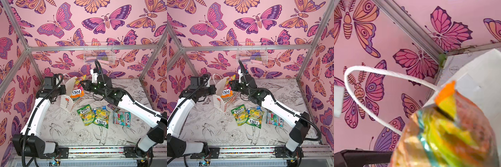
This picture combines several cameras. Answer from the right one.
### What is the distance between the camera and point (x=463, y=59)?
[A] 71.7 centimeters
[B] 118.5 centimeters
A

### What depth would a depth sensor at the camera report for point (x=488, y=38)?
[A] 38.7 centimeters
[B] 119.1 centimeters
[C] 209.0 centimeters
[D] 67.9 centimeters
D

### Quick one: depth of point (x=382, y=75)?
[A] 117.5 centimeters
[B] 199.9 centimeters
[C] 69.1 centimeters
C

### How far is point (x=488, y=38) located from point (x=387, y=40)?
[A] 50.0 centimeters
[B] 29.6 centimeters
B

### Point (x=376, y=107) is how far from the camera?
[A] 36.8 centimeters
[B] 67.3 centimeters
B

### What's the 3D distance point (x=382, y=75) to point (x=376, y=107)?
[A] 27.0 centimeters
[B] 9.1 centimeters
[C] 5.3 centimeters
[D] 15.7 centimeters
B

